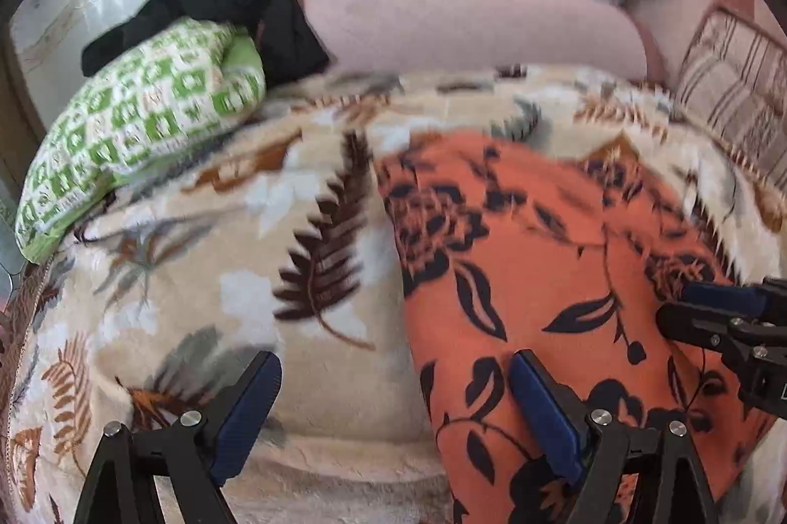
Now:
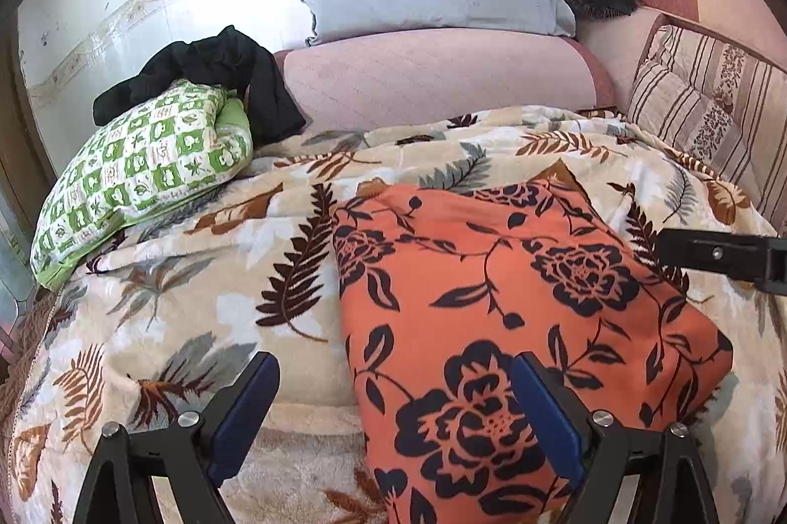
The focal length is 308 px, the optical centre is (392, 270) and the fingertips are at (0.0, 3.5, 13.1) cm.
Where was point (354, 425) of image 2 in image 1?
[421, 472]
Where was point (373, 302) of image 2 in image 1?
[469, 320]
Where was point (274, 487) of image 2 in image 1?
out of view
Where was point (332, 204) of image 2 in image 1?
[370, 157]
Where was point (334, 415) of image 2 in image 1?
[394, 458]
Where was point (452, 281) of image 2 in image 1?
[573, 290]
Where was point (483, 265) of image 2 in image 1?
[604, 266]
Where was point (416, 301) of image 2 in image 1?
[531, 320]
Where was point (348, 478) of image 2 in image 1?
out of view
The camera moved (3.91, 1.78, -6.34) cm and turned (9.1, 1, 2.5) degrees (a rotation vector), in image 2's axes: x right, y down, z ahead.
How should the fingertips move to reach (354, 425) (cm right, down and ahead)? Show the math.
Same point in image 1: (421, 472)
Lens distortion: too large to triangulate
Estimated depth ≈ 16.8 cm
Right of the camera ≈ -2.3 cm
Down from the camera ≈ 9.3 cm
Offset = (right, down, depth) − fingertips = (-2.3, 9.3, 16.8) − (0.0, 3.5, 13.1) = (-2.3, 5.8, 3.7) cm
Is that point where the fingertips would close? no
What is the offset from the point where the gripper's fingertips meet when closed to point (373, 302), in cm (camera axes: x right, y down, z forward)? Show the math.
Same point in image 1: (469, 320)
Lens distortion: small
Corrected for the turn = (469, 320) rotated by (-9.1, -1, -2.5) degrees = (469, 368)
Shift in x = 469 − 373 = 96 px
Pixels from centre = 469 − 392 = 77 px
Depth = (focal length × move right − pixels from centre × move ahead) / shift = (308 × 3.91 − 77 × (-6.34)) / 96 = (1204.28 − (-488.18)) / 96 = 1692.46 / 96 = 17.6 cm
Right of the camera = (x − centre x) × depth / focal length = (373 − 392) × 17.6 / 308 = -1.1 cm
Down from the camera = (y − centre y) × depth / focal length = (302 − 270) × 17.6 / 308 = 1.8 cm
Offset = (right, down, depth) − fingertips = (-1.1, 1.8, 17.6) − (0.0, 3.5, 13.1) = (-1.1, -1.7, 4.5) cm
Is that point where the fingertips would close? no
